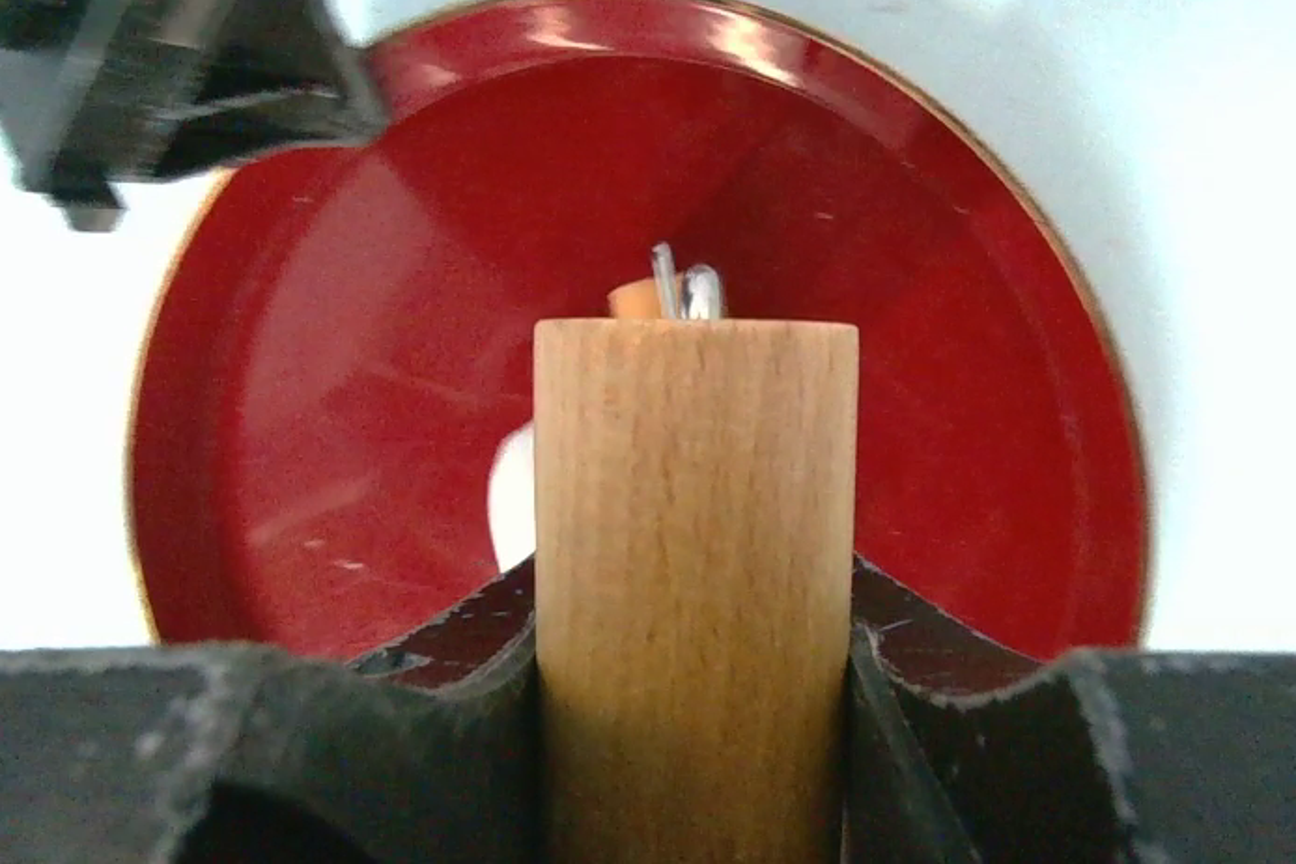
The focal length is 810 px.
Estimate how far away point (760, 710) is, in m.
0.08
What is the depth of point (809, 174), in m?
0.23
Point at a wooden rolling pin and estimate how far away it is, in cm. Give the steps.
Pixel: (693, 407)
Endpoints: (536, 591), (848, 591)
Apparent size = 848 - 536 = 312 px
Physical size ~ 3.2 cm
Depth = focal length * physical size / apparent size = 810 * 3.2 / 312 = 8.3 cm
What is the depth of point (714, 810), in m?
0.08
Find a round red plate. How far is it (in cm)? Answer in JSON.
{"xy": [622, 122], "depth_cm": 23.4}
